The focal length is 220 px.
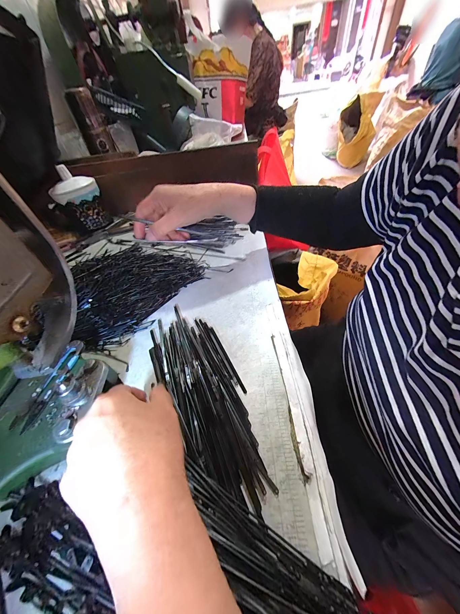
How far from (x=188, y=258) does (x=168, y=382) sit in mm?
243

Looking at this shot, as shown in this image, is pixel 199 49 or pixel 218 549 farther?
pixel 199 49

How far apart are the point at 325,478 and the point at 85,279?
1.365 feet

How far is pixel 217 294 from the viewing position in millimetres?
345

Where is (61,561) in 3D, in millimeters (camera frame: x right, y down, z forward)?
(-126, 189, 164)

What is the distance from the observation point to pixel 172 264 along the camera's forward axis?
0.398 m

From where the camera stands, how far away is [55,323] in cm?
19.5

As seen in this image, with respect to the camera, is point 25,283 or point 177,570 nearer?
point 177,570

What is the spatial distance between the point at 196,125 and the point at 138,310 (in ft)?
1.959

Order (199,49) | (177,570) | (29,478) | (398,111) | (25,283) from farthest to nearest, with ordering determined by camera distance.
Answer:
1. (398,111)
2. (199,49)
3. (29,478)
4. (25,283)
5. (177,570)

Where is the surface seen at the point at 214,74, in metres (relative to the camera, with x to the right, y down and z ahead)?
(-0.064, -0.935, 0.888)

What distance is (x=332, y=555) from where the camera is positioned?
0.158 m

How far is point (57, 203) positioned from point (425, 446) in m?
0.655

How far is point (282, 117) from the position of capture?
5.561 ft

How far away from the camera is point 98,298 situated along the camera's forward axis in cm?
33.9

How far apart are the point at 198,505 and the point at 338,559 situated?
106 millimetres

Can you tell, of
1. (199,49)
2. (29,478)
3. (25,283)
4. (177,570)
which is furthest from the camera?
(199,49)

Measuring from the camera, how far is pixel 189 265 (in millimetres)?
393

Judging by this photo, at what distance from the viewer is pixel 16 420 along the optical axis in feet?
0.718

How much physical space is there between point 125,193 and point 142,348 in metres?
0.452

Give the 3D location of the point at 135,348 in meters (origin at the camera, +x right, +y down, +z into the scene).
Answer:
(-0.125, 0.056, 0.293)

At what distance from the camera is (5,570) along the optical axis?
16.6cm
